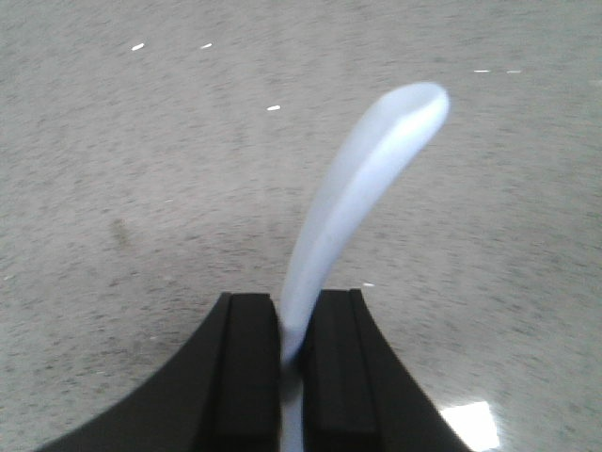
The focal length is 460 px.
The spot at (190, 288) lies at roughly 317 mm from the camera.
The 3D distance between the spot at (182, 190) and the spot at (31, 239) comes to 110 mm.
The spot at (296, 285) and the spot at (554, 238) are 293 mm apart.
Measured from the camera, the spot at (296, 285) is 97 mm away.
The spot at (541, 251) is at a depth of 324 mm.
